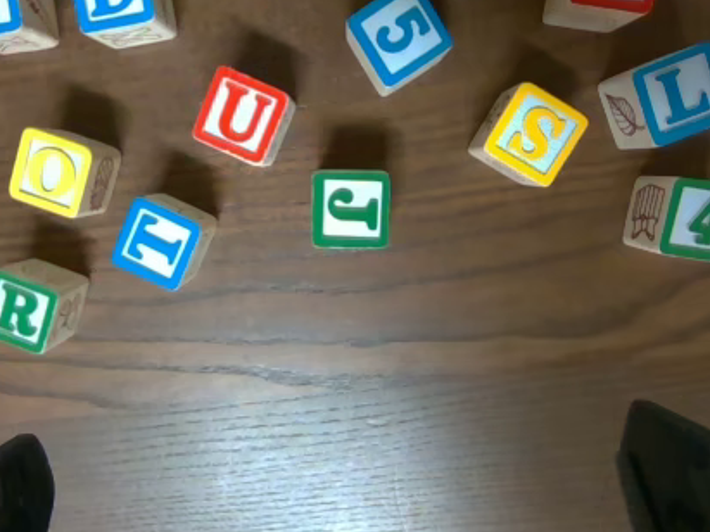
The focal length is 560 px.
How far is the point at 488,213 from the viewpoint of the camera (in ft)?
0.823

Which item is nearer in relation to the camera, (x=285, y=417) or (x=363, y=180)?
(x=363, y=180)

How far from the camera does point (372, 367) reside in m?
0.262

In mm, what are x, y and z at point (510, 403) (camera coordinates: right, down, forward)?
(72, 64, 266)

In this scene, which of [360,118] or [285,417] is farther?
[285,417]

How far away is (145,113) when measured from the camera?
0.792ft

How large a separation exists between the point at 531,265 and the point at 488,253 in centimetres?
2.0

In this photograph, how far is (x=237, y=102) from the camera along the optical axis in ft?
0.697

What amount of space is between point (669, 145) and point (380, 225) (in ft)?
0.431

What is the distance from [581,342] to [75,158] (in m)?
0.232

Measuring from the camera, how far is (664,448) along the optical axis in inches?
3.41

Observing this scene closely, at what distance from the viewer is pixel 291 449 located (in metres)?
0.269

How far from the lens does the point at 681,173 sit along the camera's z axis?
0.815 ft

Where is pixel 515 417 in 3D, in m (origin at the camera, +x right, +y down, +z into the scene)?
(0.075, 0.070, 0.267)

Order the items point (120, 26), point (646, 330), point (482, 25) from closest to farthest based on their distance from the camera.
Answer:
point (120, 26), point (482, 25), point (646, 330)

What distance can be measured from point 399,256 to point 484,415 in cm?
8.6

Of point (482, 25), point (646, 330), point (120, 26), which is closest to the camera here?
point (120, 26)

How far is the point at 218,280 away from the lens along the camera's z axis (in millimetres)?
255

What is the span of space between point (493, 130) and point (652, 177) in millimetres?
74

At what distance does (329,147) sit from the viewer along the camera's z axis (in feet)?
0.804

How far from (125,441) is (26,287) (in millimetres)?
92

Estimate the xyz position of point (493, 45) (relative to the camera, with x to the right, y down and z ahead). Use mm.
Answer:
(58, -93, 239)

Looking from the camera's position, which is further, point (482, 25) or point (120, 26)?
point (482, 25)
